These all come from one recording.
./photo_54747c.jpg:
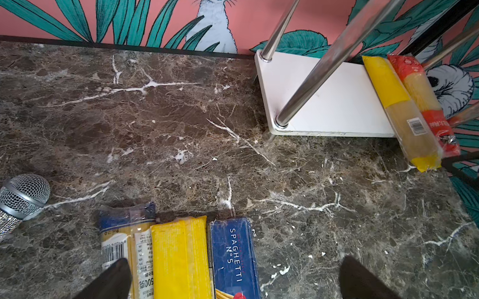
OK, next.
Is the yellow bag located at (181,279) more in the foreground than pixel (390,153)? Yes.
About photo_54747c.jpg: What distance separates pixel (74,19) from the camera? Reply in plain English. By my estimate, pixel (74,19) is 41.3 cm from the camera.
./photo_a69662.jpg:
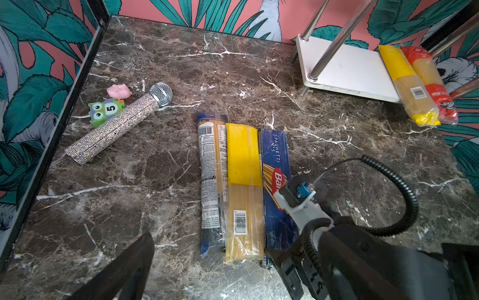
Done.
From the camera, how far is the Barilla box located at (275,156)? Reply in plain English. The distance from the camera to the Barilla box located at (275,156) is 38.3 cm.
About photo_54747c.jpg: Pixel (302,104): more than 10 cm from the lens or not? Yes.
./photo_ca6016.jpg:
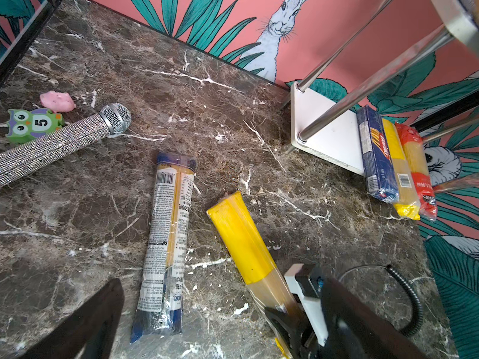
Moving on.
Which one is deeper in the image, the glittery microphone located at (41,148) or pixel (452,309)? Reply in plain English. Between pixel (452,309) and the glittery microphone located at (41,148), the object deeper in the scene is pixel (452,309).
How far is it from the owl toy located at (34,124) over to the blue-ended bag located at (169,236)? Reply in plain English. The real-world distance between the owl toy located at (34,124) and the blue-ended bag located at (169,236) is approximately 27.5 cm.
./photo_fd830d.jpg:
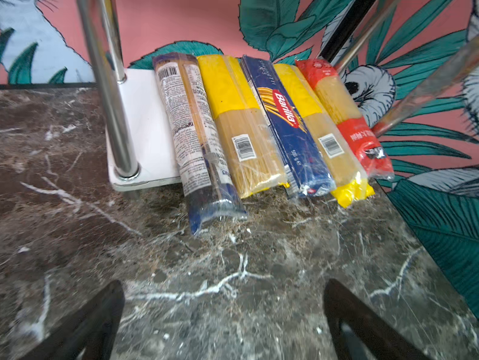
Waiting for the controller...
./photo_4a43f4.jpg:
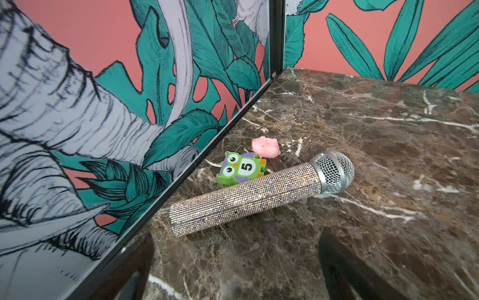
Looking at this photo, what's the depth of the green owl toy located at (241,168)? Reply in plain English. The green owl toy located at (241,168) lies at roughly 25.2 cm from the camera.
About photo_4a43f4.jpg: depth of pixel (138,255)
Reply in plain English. The distance between the lens and pixel (138,255) is 8.0 cm.
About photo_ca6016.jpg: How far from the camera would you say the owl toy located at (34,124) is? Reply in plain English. The camera sees the owl toy located at (34,124) at a depth of 29.0 cm.
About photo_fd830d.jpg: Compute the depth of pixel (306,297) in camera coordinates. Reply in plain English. The distance between the lens and pixel (306,297) is 31.7 cm.
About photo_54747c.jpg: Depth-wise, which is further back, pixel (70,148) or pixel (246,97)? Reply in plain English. Between pixel (70,148) and pixel (246,97), the more distant from the lens is pixel (246,97).
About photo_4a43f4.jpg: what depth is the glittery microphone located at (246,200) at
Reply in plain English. The glittery microphone located at (246,200) is at a depth of 19.8 cm.
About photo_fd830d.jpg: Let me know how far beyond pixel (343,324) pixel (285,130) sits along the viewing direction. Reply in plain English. Depth-wise, pixel (285,130) exceeds pixel (343,324) by 23.2 cm.
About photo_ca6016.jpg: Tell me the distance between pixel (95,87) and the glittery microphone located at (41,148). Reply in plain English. The segment joining pixel (95,87) and the glittery microphone located at (41,148) has a length of 16.6 cm.
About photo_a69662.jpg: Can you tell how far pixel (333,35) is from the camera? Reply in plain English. In camera coordinates, pixel (333,35) has a depth of 65.0 cm.
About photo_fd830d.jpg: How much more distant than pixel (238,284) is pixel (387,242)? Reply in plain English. The additional distance from the camera to pixel (387,242), beyond pixel (238,284), is 13.9 cm.
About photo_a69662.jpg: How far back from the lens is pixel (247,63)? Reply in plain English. Pixel (247,63) is at a depth of 54.3 cm.
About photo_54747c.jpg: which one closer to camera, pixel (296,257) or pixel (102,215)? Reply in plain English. From the camera's viewpoint, the closer of pixel (296,257) and pixel (102,215) is pixel (102,215).
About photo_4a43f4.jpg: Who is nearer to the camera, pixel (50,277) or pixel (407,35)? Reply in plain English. Of pixel (50,277) and pixel (407,35), the camera is closer to pixel (50,277).
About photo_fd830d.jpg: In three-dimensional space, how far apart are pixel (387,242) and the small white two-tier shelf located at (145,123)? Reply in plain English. The real-world distance between pixel (387,242) and the small white two-tier shelf located at (145,123) is approximately 48.6 cm.
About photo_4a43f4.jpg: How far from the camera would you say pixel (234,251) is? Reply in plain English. The camera depth at pixel (234,251) is 20.0 cm.
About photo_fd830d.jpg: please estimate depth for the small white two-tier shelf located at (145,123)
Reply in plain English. The distance from the camera to the small white two-tier shelf located at (145,123) is 28.0 cm.
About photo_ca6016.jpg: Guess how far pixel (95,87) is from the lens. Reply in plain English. Seen from the camera, pixel (95,87) lies at a depth of 37.3 cm.
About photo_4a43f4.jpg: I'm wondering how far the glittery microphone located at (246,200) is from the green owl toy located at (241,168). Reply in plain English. The straight-line distance between the green owl toy located at (241,168) and the glittery microphone located at (246,200) is 6.1 cm.
